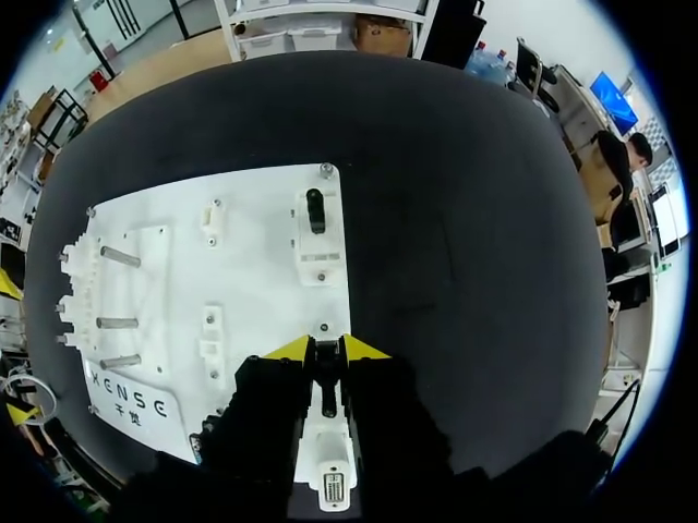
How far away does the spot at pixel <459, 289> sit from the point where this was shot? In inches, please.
6.1 inches.

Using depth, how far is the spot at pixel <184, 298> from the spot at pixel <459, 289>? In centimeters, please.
20.3 centimeters.

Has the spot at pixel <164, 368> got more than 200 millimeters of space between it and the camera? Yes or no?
No.

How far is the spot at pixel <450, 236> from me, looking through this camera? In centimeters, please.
16.3 centimeters.

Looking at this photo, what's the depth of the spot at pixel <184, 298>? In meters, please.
0.141 meters.

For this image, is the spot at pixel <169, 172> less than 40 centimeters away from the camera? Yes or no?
Yes.

